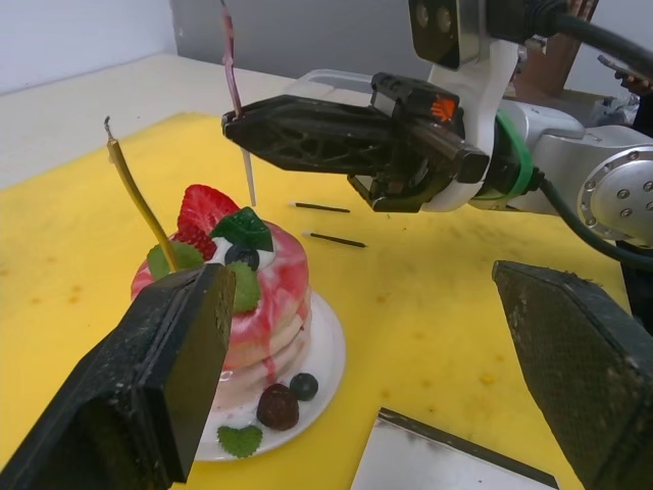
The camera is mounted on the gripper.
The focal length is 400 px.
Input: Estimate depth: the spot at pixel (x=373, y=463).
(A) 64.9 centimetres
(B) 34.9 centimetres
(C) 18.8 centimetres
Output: C
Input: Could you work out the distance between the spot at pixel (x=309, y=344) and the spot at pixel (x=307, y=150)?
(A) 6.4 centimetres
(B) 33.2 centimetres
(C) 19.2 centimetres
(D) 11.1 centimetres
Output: D
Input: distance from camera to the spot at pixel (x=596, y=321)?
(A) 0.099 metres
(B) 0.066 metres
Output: B
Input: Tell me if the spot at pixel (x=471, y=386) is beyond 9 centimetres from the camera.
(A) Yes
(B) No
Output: A
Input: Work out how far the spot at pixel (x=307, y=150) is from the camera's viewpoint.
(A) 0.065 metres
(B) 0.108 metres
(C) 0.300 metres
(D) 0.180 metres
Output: D
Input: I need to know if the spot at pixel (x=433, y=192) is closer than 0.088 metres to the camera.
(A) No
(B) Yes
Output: A
